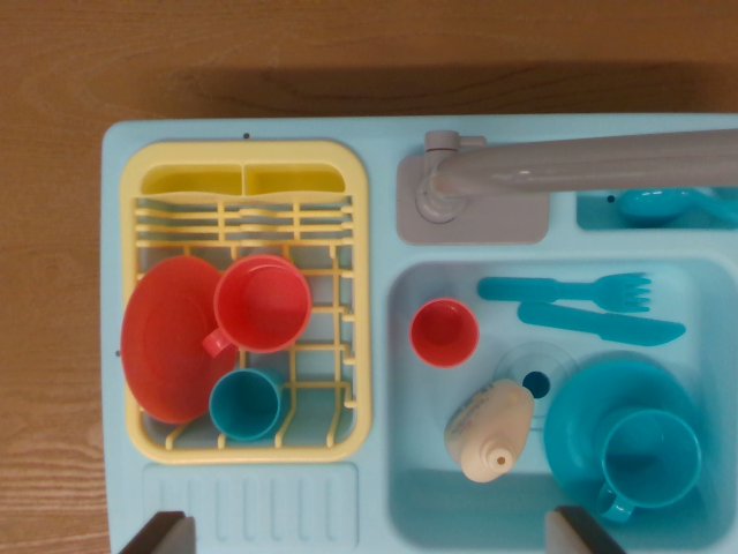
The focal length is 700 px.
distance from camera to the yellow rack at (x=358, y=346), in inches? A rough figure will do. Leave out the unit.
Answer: 16
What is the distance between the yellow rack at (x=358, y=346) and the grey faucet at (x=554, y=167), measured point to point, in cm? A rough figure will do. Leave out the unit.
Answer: 20
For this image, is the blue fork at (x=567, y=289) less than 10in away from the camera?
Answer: no
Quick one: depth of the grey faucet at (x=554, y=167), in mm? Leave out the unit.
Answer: 230
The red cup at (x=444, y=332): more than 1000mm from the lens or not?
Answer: no
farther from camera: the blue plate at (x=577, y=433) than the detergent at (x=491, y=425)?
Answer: yes
